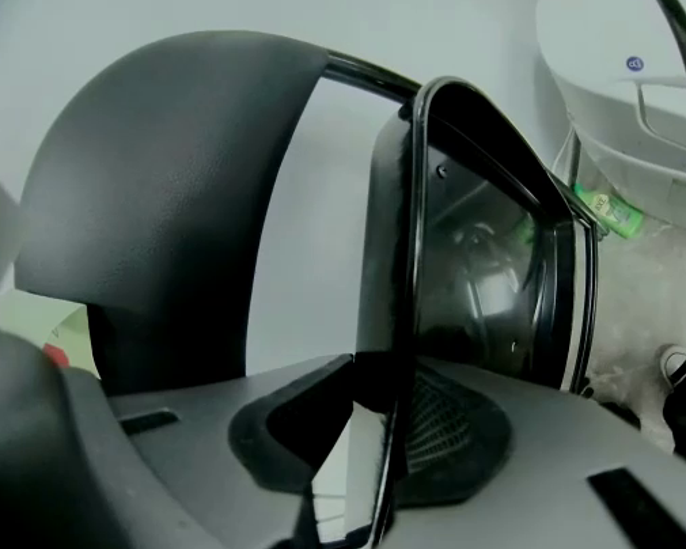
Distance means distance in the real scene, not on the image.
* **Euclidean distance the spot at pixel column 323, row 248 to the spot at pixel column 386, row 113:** 0.19 m.
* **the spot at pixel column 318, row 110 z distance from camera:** 0.20 m.
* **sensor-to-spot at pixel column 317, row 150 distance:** 0.21 m.
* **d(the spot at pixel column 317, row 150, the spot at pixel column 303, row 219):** 0.08 m.
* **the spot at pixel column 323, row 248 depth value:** 0.24 m.
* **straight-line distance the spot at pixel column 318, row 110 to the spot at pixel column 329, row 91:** 0.03 m.
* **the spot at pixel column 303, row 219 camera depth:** 0.23 m.
